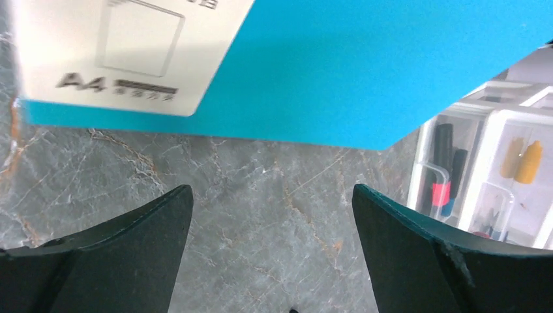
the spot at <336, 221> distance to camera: 28.9 cm
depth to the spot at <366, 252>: 12.8 cm
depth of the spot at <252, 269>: 23.1 cm
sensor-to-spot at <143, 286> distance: 9.4 cm
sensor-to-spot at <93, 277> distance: 6.8 cm
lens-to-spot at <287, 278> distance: 26.7 cm
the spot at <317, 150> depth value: 23.5 cm
